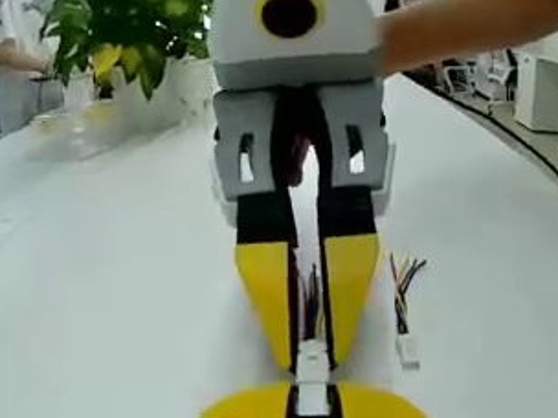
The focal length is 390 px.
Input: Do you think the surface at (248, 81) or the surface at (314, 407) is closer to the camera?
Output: The surface at (314, 407)
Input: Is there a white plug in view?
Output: Yes
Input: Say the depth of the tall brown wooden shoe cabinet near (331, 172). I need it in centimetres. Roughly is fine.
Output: No tall brown wooden shoe cabinet in view
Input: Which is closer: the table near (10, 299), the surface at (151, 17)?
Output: The table near (10, 299)
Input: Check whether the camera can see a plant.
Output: Yes
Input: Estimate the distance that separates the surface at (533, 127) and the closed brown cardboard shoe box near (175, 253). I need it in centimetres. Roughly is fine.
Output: Not in view
